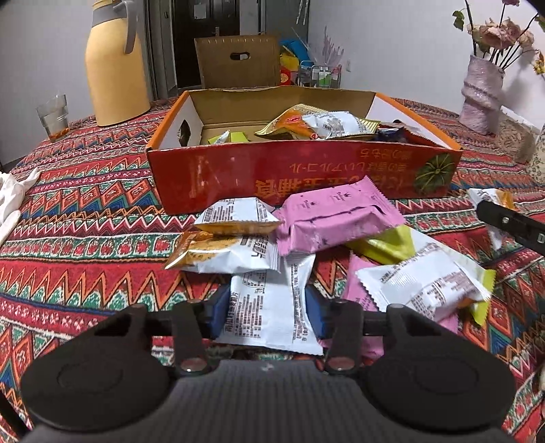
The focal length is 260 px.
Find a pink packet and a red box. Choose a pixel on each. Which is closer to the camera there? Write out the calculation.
Pink packet: at (334, 218), depth ≈ 17.8 cm
Red box: at (303, 170), depth ≈ 21.3 cm
Compare the depths: 17.8 < 21.3
Closer: pink packet
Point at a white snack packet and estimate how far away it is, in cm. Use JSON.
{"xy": [269, 307], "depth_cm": 14.7}
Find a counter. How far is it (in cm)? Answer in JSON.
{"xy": [85, 239], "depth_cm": 20.4}
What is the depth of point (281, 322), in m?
0.14
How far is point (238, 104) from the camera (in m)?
0.37
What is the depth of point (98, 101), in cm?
42.0
